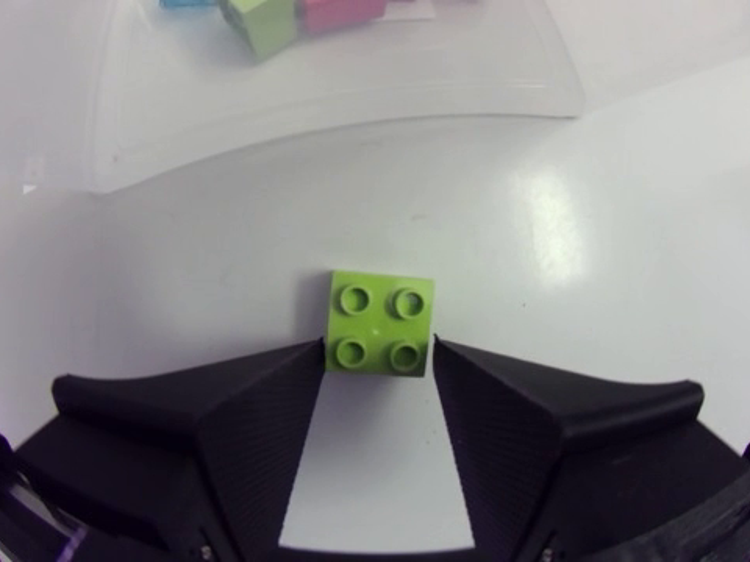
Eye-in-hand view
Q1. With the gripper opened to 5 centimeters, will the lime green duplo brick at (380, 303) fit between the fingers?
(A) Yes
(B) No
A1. (A) Yes

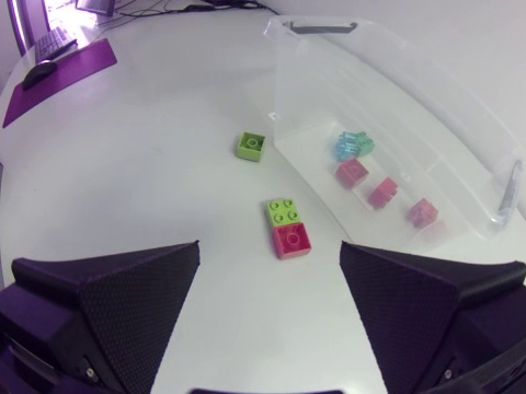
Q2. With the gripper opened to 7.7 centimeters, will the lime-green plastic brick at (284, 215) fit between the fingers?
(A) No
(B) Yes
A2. (B) Yes

